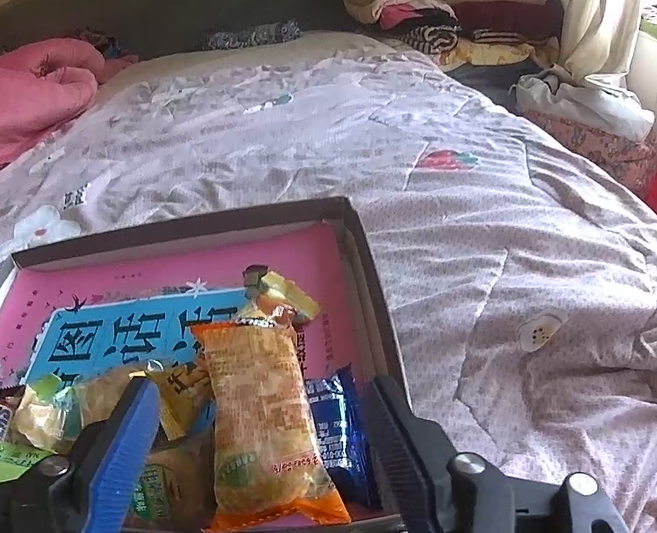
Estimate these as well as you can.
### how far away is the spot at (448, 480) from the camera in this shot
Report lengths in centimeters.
roughly 7.1 cm

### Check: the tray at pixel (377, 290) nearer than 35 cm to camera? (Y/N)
Y

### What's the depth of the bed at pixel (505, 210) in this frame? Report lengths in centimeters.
roughly 32.5 cm

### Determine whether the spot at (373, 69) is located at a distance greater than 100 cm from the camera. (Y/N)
N

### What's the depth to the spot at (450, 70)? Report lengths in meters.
roughly 1.393 m

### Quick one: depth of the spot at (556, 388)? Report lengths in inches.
roughly 8.4 in

